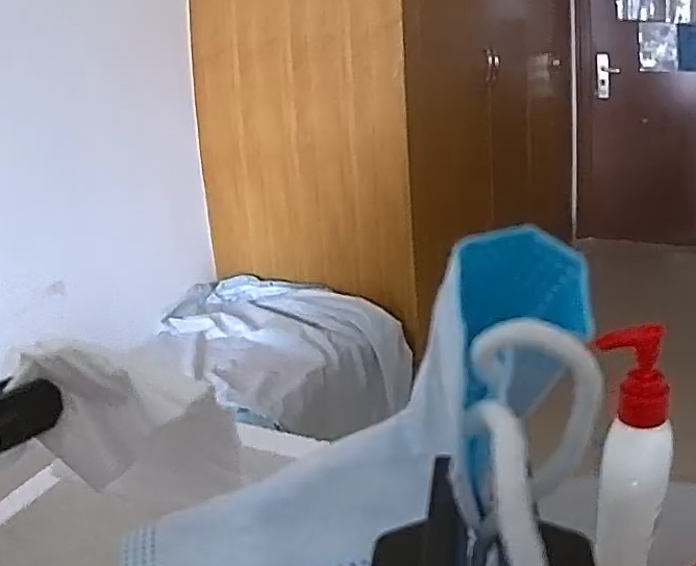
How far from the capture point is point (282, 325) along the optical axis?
1.450m

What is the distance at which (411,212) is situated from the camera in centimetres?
143.3

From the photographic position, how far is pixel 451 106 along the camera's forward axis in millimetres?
1624

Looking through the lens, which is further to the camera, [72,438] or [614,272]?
[614,272]

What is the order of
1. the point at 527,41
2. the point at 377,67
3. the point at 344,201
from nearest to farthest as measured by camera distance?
1. the point at 377,67
2. the point at 344,201
3. the point at 527,41

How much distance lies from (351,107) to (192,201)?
506 millimetres

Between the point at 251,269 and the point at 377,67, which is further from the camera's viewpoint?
the point at 251,269

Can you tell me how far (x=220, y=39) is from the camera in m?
1.511

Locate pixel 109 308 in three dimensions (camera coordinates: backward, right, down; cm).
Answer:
(-140.4, -55.3, 5.2)

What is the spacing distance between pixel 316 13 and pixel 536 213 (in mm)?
1605

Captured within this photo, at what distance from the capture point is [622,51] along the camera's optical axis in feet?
10.677

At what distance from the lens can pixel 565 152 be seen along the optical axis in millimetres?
3354

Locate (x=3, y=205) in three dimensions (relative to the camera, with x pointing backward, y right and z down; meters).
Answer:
(-1.127, -0.689, -0.154)

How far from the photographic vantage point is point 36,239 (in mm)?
1213

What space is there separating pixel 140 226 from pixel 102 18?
497 millimetres

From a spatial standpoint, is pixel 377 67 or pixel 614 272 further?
pixel 614 272

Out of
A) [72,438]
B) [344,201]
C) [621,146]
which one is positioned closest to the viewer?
[72,438]

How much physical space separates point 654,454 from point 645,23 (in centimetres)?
357.9

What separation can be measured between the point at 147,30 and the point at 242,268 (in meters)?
0.670

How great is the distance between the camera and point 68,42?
1209 millimetres

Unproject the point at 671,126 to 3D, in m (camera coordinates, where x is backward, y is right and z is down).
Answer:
(-3.253, 1.819, -0.928)

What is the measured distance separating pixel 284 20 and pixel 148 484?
1388 mm

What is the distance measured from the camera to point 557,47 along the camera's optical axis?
9.787 feet
